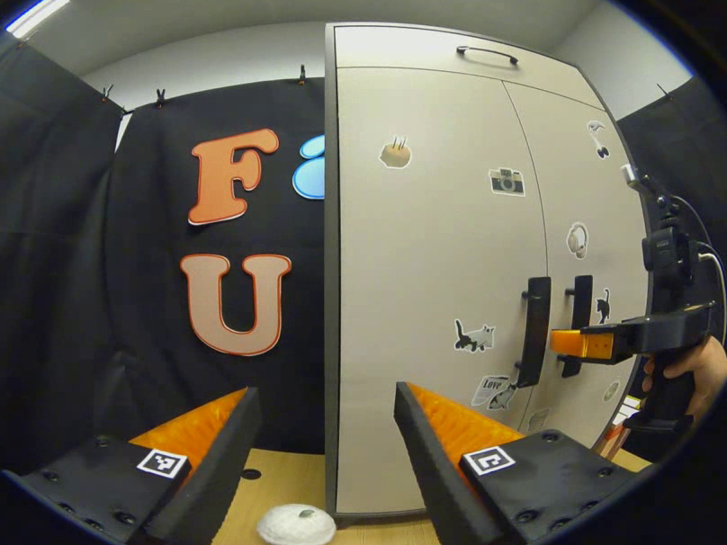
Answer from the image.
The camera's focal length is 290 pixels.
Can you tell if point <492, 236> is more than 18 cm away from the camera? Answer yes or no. Yes.
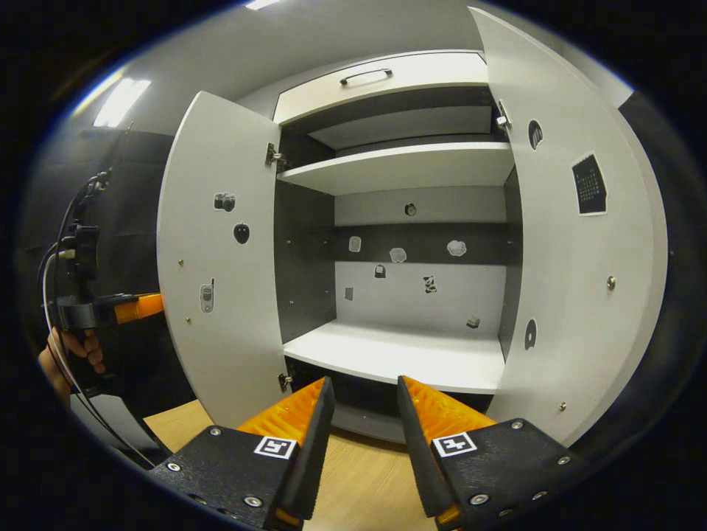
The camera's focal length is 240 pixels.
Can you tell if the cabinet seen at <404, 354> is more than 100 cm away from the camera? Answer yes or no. No.
